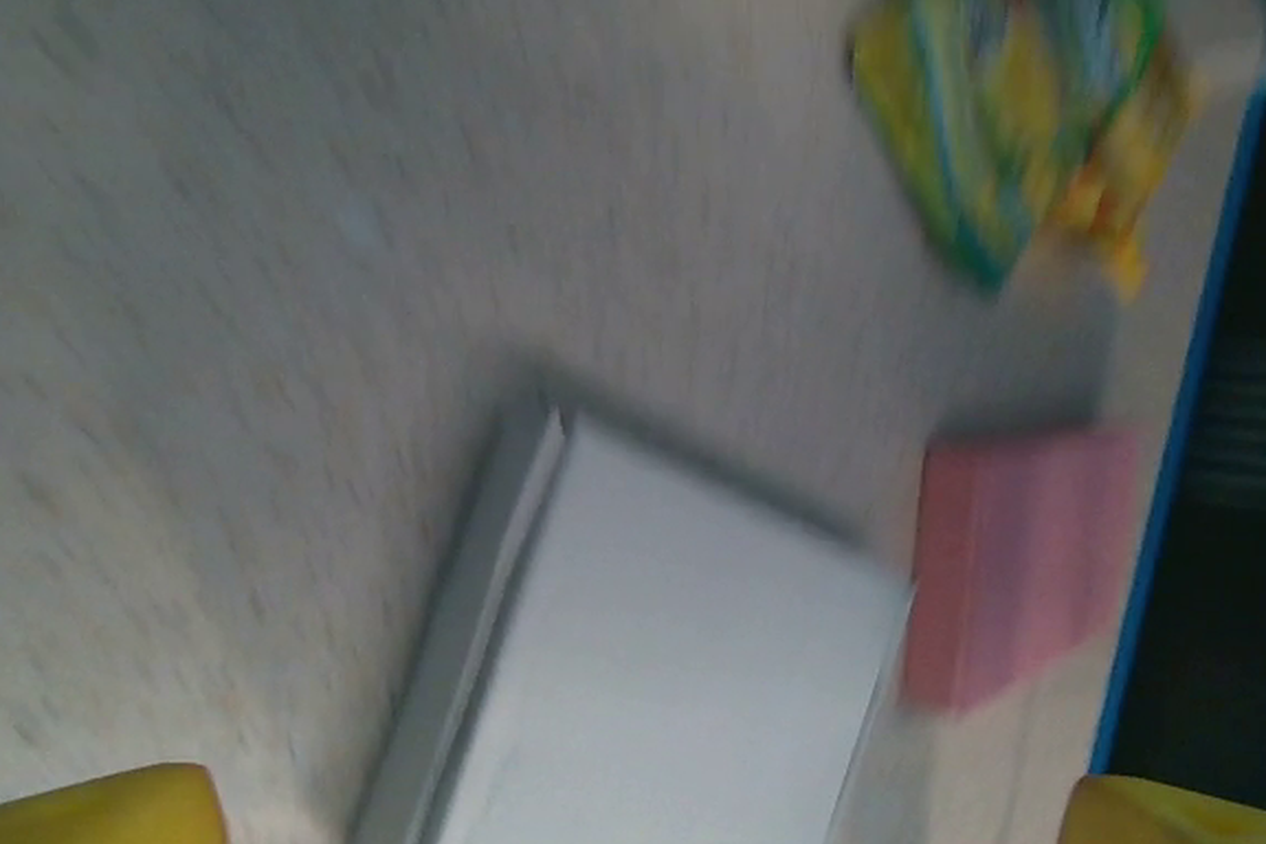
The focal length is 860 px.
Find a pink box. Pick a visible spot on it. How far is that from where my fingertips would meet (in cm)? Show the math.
Where the fingertips would meet: pixel (637, 818), depth ~ 9.3 cm
Pink box: pixel (1025, 539), depth ~ 42.9 cm
Ahead = object depth - fingertip depth = 42.9 - 9.3 = 33.6 cm
Right of the fingertips ~ 20.0 cm
Down from the fingertips ~ -1.6 cm
Straight-line distance = sqrt(ahead**2 + right**2 + down**2) = sqrt(33.6**2 + 20.0**2 + (-1.6)**2) = 39.1 cm
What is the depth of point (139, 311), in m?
0.180
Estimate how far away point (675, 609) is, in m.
0.259
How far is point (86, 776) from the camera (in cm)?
18.8
